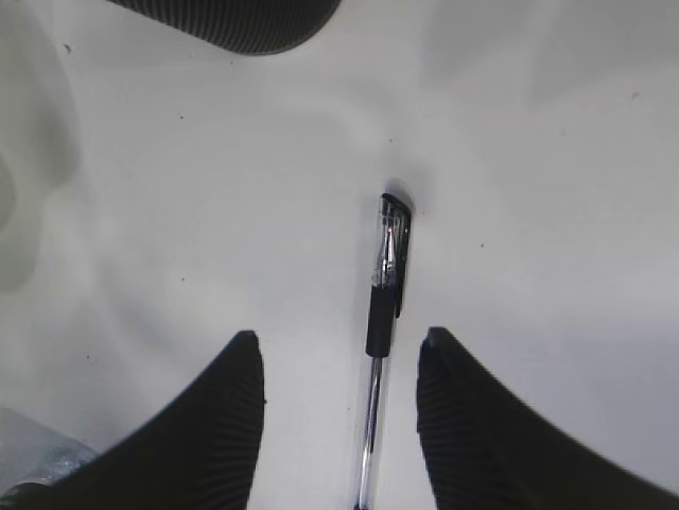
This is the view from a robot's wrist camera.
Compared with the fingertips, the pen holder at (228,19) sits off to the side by 3.1 centimetres to the left.
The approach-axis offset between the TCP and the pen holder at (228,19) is 7.5 centimetres.
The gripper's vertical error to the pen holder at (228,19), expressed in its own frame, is 6.7 centimetres up.
